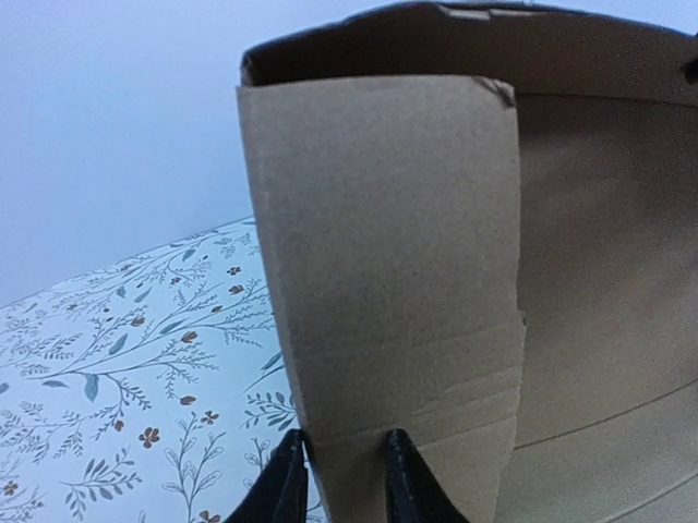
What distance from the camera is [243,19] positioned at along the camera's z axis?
408mm

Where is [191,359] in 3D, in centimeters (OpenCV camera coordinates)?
(-12.3, 8.2, 27.1)

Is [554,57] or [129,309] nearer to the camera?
[554,57]

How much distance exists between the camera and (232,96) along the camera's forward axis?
44.6cm

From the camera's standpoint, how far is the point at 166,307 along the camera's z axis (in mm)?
339

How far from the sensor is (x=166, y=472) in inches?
7.13

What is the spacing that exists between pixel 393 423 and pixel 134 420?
22.0 cm

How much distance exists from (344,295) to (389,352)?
0.02m

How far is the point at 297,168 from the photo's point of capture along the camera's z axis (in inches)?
2.74

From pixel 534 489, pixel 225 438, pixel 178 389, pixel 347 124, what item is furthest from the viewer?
pixel 178 389

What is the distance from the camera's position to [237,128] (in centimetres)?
46.6

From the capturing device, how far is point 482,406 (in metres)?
0.09

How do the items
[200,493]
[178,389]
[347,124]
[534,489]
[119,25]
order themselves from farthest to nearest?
[119,25] > [178,389] > [200,493] > [534,489] > [347,124]

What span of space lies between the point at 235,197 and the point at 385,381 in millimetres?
463

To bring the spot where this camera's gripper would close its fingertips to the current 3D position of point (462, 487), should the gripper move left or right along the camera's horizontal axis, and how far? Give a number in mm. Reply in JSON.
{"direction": "right", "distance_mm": 38}

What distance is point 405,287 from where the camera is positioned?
8.0 centimetres

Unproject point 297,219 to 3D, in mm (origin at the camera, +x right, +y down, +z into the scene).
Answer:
(-10, -7, 72)

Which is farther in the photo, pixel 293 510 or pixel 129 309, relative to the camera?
pixel 129 309

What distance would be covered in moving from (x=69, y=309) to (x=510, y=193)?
0.47 m

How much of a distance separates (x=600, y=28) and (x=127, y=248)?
535mm

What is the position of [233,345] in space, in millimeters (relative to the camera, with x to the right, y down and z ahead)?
(-89, 72, 281)

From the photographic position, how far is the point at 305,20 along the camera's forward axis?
445 millimetres

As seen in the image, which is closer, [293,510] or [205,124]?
[293,510]

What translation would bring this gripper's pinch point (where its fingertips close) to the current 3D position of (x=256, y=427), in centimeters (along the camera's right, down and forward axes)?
(-5.6, 5.5, 11.8)

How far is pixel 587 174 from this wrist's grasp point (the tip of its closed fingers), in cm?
14.7

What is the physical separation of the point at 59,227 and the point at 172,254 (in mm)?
171

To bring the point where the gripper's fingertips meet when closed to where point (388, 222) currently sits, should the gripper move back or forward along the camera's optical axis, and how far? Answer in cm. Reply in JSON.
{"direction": "back", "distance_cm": 1.7}
